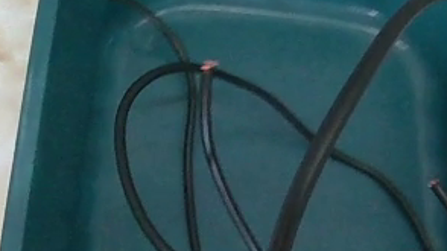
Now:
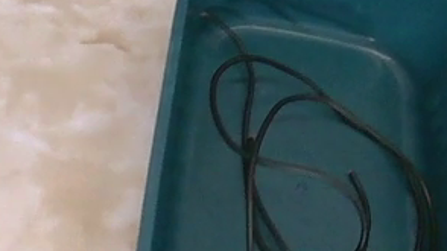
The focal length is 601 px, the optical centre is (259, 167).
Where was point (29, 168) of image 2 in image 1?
out of view
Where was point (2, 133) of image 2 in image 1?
out of view
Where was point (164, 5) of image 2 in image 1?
out of view
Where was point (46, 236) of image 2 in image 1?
out of view
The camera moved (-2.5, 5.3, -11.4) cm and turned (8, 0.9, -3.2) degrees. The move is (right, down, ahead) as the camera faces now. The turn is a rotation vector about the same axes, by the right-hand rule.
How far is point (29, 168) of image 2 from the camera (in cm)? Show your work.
Same point in image 1: out of view, so can't triangulate
Estimated depth ≈ 31.1 cm
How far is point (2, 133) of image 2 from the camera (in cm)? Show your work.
Same point in image 1: out of view, so can't triangulate
Estimated depth ≈ 31.6 cm
